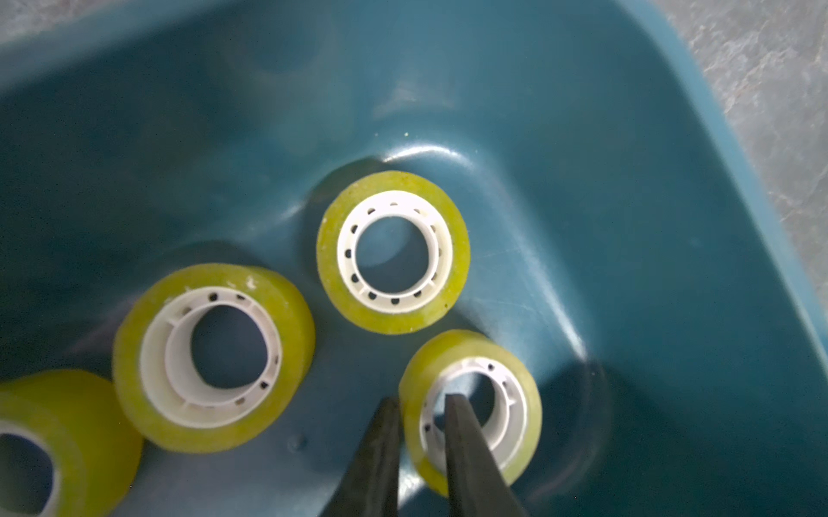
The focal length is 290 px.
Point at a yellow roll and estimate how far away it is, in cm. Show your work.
Position in the image: (392, 192)
Edges: (377, 173), (408, 332)
Apparent span = √((408 - 377)² + (332 - 173)²) = 162 px
True span ≈ 4.9 cm
Depth = focal length × true span / apparent span = 290 × 4.9 / 162 = 8.8 cm
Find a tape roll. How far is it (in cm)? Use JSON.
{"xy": [194, 417], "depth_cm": 7.9}
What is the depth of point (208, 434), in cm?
7.9
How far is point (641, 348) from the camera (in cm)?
10.2
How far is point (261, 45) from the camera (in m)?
0.061
